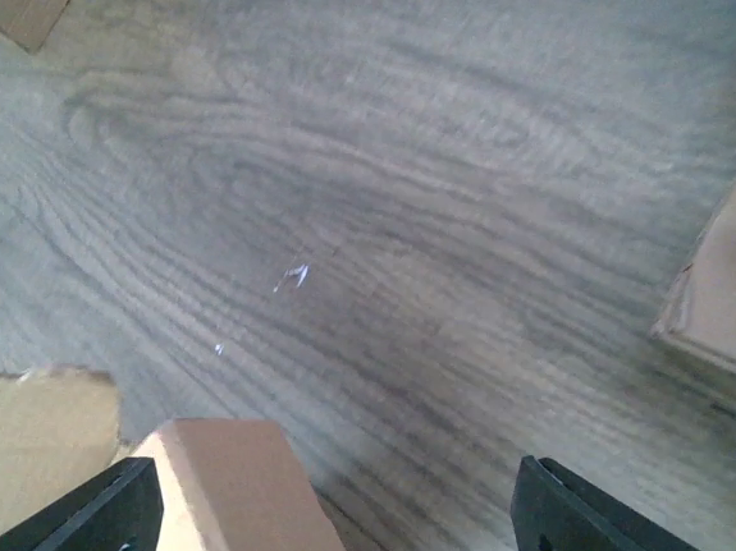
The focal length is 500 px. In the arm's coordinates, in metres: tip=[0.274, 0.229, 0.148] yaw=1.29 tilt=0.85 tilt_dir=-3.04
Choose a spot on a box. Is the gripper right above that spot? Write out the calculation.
Box: at (699, 320)
Going straight down, the gripper lands at: (461, 484)
Error right in the image ≈ 0.091 m
Error up in the image ≈ 0.053 m
Image right, in the arm's axes = (cos(yaw), sin(yaw)) = (cos(1.29), sin(1.29)) = (0.277, 0.961)
Image up, in the arm's axes = (-sin(yaw), cos(yaw)) = (-0.961, 0.277)
Move = error right × image right + error up × image up = 0.091 × (0.277, 0.961) + 0.053 × (-0.961, 0.277) = (-0.026, 0.102) m
New position = tip + move = (0.274, 0.229) + (-0.026, 0.102) = (0.248, 0.331) m
Length of the move = √((-0.026)² + 0.102²) = 0.105 m
Lined up (within 0.02 m)? 0.105 ≥ 0.02, so no
